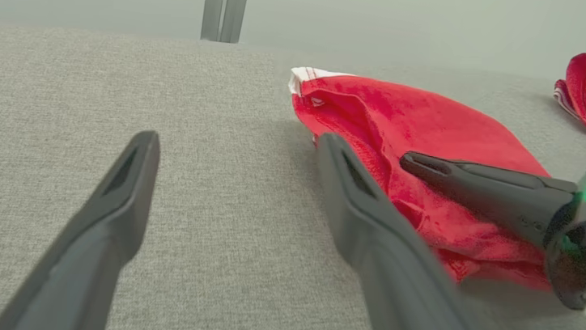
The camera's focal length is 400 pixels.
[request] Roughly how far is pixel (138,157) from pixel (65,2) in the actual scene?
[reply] ~70.2 centimetres
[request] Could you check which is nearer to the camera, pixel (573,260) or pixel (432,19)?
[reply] Pixel (573,260)
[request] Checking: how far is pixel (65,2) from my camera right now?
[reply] ~61.7 centimetres
